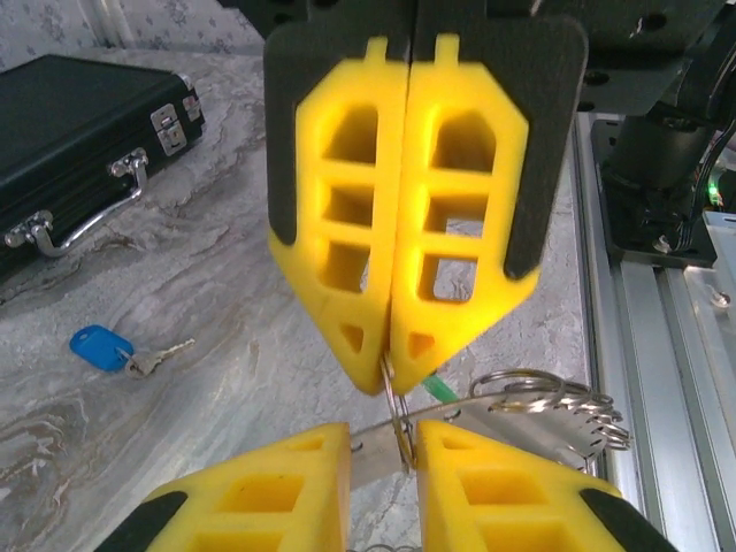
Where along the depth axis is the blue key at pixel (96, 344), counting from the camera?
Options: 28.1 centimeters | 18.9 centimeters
28.1 centimeters
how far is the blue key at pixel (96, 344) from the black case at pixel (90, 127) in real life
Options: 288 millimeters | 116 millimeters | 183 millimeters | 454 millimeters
183 millimeters
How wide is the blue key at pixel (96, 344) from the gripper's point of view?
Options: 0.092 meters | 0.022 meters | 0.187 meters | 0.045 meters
0.022 meters
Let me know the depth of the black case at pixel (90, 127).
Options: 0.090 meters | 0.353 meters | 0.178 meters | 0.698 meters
0.353 meters
